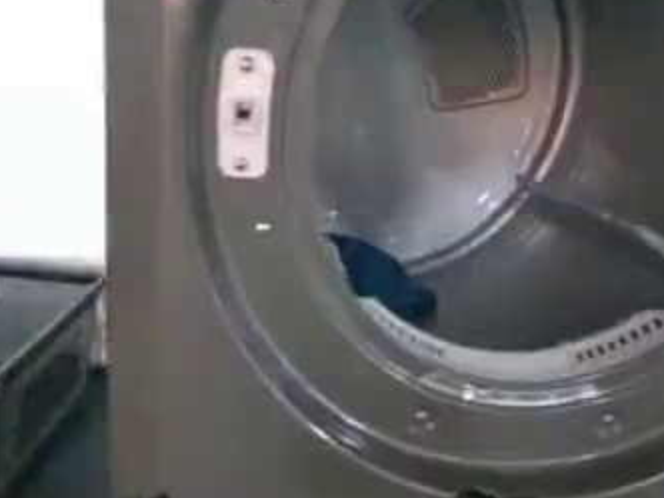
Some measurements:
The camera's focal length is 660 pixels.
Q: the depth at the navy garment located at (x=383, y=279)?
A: 0.087 meters.
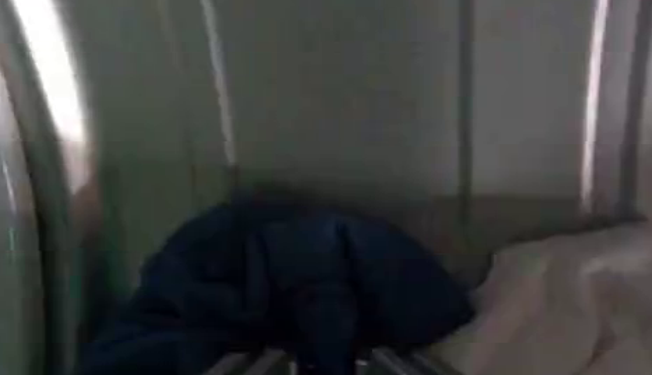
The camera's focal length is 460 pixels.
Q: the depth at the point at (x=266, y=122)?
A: 0.188 meters.
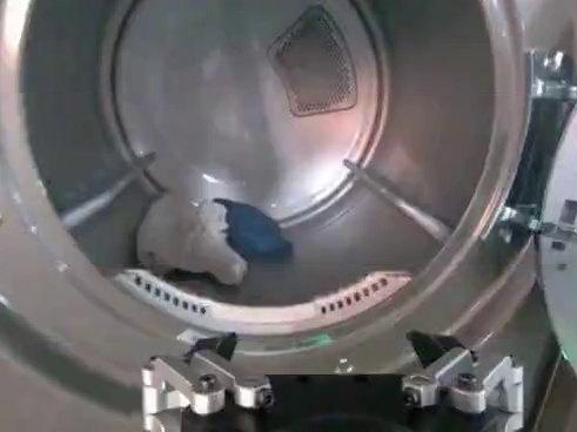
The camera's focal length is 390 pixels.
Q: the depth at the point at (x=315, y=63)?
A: 0.076 meters.
